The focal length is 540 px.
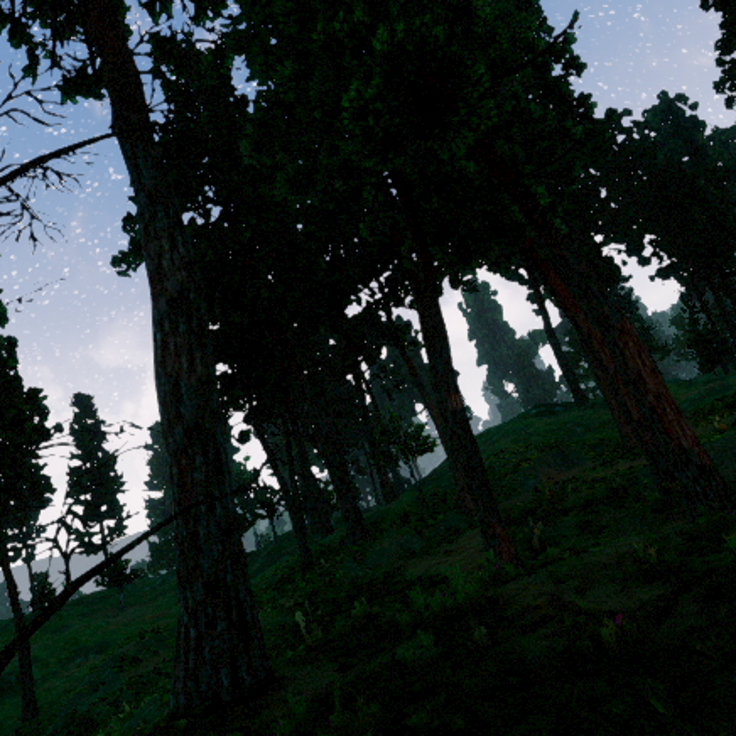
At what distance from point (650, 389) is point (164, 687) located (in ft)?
46.3

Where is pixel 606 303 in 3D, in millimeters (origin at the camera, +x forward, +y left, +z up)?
(11497, -4854, 1365)

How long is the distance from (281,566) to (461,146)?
31014 millimetres

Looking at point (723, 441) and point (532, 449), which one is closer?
point (723, 441)

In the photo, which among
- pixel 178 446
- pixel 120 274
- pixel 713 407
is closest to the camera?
pixel 178 446

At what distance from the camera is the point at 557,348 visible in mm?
50820

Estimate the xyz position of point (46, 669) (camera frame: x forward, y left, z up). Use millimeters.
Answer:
(38116, 23037, -21446)

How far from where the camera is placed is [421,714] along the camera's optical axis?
4.53m

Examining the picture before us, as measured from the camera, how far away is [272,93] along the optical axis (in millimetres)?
14806

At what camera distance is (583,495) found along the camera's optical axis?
65.3 feet

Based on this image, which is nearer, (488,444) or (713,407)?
(713,407)

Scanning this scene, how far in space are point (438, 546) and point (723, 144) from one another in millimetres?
84501

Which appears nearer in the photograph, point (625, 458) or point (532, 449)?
point (625, 458)

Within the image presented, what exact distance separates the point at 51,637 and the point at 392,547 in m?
42.9

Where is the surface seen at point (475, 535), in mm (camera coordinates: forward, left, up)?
(20022, -3716, -5915)

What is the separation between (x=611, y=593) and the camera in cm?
593

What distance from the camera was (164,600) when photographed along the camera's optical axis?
51.8 meters

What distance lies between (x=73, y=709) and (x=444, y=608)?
28823 millimetres

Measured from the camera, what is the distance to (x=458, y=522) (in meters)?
24.4

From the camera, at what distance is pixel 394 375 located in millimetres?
77628

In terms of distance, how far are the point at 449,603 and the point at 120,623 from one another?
157 feet

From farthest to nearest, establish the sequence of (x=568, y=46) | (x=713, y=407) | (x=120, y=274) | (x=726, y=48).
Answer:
1. (x=726, y=48)
2. (x=568, y=46)
3. (x=120, y=274)
4. (x=713, y=407)

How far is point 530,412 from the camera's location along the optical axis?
173 ft
